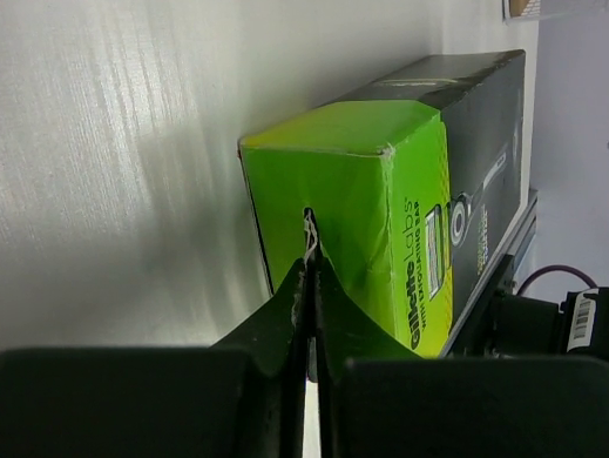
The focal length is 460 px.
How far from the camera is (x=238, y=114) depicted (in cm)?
15.1

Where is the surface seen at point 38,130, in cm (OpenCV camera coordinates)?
(-5.8, -2.2, 10.0)

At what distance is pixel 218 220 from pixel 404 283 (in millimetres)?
62

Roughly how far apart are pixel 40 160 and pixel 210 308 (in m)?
0.07

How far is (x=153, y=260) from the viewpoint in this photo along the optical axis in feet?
0.43

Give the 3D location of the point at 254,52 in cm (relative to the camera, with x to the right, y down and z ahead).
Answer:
(-1.7, -5.9, 15.2)

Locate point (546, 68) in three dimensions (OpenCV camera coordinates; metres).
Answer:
(0.336, -0.223, 0.621)

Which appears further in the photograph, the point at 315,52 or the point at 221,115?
the point at 315,52

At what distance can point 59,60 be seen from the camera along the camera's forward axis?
4.01 inches

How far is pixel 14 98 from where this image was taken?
0.314ft

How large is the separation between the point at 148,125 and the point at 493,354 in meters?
0.43

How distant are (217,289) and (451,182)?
0.09m

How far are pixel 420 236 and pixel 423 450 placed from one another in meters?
0.12

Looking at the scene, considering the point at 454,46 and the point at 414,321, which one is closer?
the point at 414,321

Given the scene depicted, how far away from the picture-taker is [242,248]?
0.527 ft

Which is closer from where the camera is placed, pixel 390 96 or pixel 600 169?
pixel 390 96

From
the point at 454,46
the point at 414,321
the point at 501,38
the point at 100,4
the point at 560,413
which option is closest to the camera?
the point at 560,413

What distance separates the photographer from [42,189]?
4.06 inches

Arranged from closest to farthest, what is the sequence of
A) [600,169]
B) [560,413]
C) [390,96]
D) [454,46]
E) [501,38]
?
1. [560,413]
2. [390,96]
3. [454,46]
4. [501,38]
5. [600,169]

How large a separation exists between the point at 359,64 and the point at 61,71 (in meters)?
0.14

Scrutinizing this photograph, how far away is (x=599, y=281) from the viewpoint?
0.70 m

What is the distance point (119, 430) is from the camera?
1.24 inches

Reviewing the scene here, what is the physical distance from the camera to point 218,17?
5.42 inches
